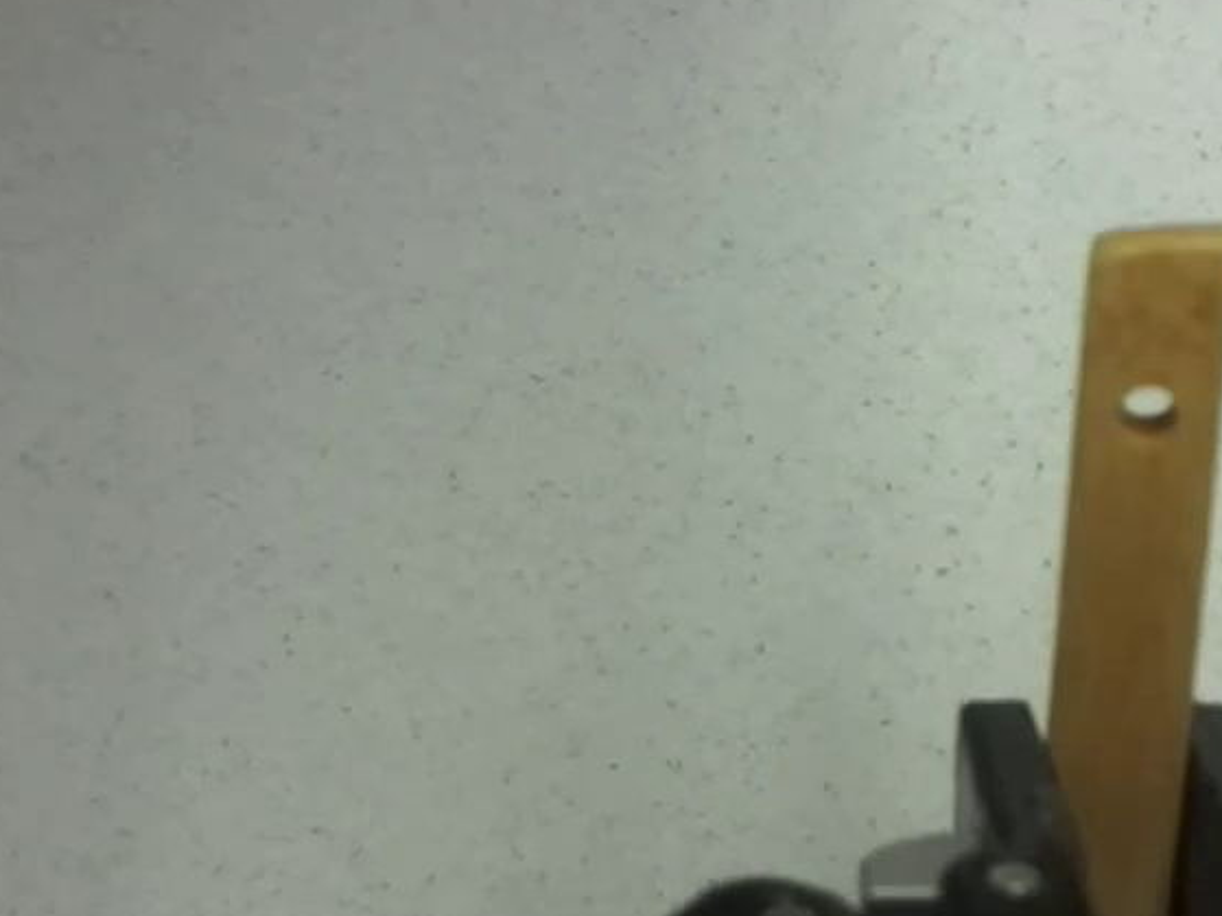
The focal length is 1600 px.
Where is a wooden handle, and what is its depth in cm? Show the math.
Location: (1153, 322)
Edges: (1060, 599), (1199, 612)
Span in pixels = sqrt((1199 - 1060)^2 + (612 - 599)^2) = 140 px
Physical span ≈ 1.3 cm
Distance from the camera = focal length * physical span / span in pixels = 1600 * 1.3 / 140 = 14.9 cm
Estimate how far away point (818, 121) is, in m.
0.410
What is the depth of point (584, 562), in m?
0.393
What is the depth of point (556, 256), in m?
0.423
